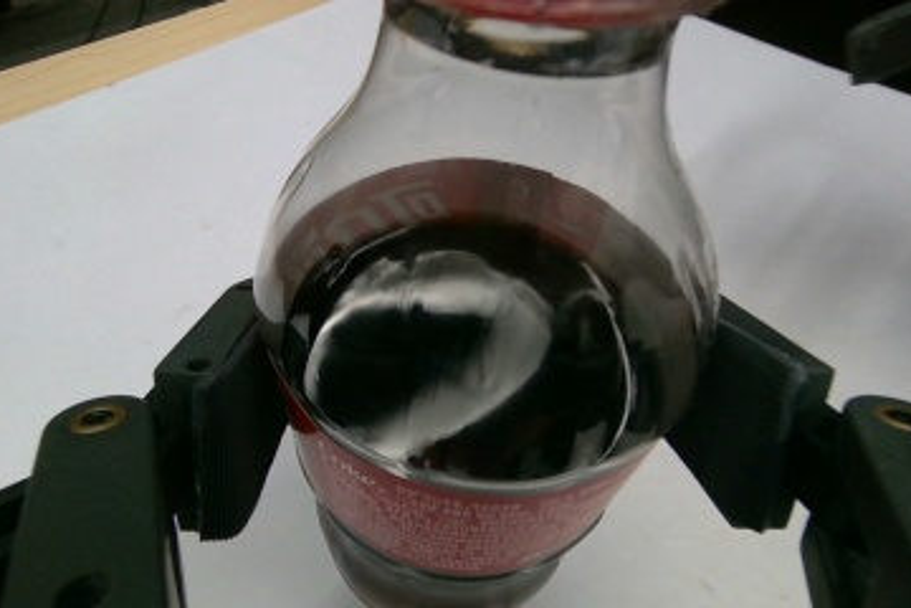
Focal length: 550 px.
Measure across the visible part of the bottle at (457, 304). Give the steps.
Physical size ~ 6.5 cm
Opposite edges: (259, 304), (714, 304)
Size in the image = 714 - 259 = 455 px
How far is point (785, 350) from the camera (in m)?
0.078
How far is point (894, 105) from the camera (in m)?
0.375
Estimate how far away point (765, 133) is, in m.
0.342
